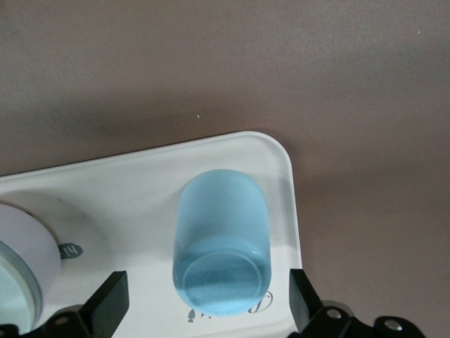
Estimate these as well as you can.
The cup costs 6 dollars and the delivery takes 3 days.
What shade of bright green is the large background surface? The background surface is not green; it is brown.
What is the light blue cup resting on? The light blue cup is resting on a white tray.
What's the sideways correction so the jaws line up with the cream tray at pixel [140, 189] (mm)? 61 mm left
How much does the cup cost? 6 dollars
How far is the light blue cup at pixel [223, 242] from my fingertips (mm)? roughly 30 mm
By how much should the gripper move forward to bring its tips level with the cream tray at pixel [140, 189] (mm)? roughly 64 mm
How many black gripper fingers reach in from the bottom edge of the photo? There are two black gripper fingers.
